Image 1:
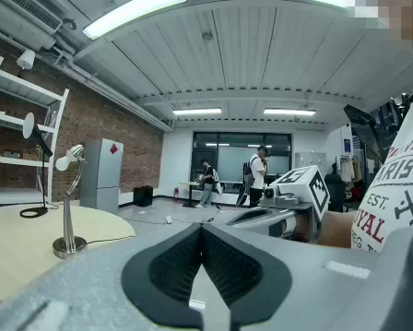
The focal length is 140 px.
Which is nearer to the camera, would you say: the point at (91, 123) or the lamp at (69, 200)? The lamp at (69, 200) is nearer the lens.
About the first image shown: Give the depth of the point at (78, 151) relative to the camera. Maybe 1.3 ft.
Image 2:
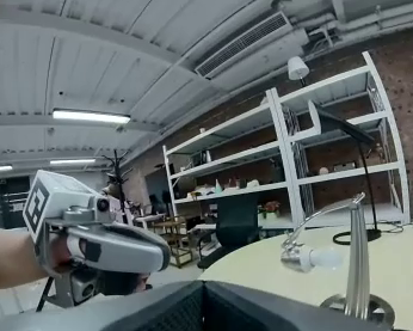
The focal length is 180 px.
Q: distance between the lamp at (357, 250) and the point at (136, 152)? It comes to 16.7 ft.
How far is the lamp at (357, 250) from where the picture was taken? About 0.7 ft.
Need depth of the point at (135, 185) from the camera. I'd say 16.2 ft.
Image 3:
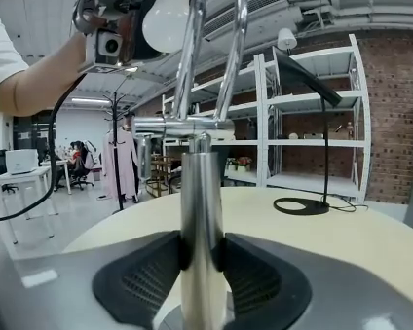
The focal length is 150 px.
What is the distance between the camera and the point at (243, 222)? 1.4 ft from the camera.
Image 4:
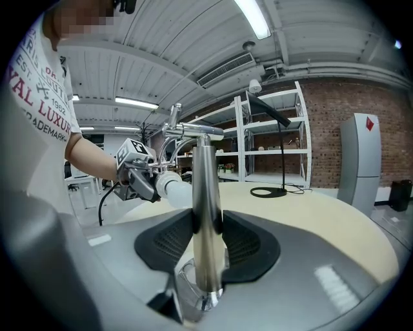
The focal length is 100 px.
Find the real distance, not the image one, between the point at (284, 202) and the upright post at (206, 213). That's roughly 1.5 ft.
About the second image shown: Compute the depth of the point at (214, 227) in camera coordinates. Roughly 7.3 ft from the viewpoint.
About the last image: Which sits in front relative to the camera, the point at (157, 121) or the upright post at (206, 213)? The upright post at (206, 213), by the look of it.
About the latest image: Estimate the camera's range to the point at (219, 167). Looks like 6.8 ft.
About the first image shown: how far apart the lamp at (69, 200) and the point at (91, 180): ~1.9 ft
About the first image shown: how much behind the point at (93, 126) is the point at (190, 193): Roughly 6.3 ft farther from the camera.
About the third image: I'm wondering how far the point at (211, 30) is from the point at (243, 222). It's about 7.4 ft.
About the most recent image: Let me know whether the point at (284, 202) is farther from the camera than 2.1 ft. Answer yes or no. No
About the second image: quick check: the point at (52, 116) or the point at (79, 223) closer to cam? The point at (79, 223), it seems.
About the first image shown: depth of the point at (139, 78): Close to 7.5 ft.
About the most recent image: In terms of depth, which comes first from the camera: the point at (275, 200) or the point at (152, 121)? The point at (275, 200) is in front.
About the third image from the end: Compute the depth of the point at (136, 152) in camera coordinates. 15.7 ft from the camera.
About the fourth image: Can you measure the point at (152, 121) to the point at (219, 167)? Close to 13.6 ft.
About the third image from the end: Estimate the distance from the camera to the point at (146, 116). The point at (146, 116) sits about 11.7 ft away.
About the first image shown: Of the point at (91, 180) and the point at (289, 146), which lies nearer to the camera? I'd say the point at (91, 180).
